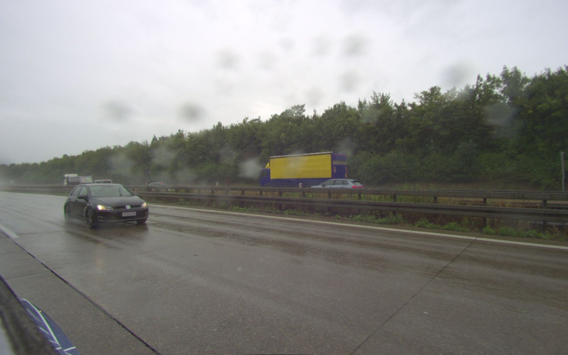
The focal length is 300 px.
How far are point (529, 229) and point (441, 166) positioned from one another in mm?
24529

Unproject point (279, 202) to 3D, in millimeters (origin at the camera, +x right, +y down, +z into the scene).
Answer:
(-19, 1132, 13437)

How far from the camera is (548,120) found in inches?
1054

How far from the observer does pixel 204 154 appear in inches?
2714

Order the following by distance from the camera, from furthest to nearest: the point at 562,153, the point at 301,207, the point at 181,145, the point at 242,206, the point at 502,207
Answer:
the point at 181,145 > the point at 562,153 > the point at 242,206 > the point at 301,207 > the point at 502,207

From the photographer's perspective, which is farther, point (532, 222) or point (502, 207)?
point (502, 207)

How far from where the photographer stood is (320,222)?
34.6 ft

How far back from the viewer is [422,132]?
34.4 m

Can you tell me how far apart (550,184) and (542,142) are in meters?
4.29

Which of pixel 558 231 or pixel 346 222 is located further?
pixel 346 222

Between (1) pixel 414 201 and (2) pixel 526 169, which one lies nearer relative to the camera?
(1) pixel 414 201

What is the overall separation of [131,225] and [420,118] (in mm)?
34964

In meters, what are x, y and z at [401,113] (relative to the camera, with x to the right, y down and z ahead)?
(15.12, -7.59, 36.65)

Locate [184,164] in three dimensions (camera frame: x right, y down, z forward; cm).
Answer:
(-2101, -263, 6543)

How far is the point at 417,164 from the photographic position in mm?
32613

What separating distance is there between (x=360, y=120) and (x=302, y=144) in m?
10.3

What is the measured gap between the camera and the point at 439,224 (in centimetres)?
902

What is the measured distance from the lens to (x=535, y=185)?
26.5 m

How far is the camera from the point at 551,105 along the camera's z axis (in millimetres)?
25851

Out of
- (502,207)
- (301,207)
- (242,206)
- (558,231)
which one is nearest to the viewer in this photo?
(558,231)

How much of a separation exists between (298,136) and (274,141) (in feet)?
30.6

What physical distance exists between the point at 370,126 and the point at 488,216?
30.4 metres

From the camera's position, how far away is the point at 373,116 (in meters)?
38.7
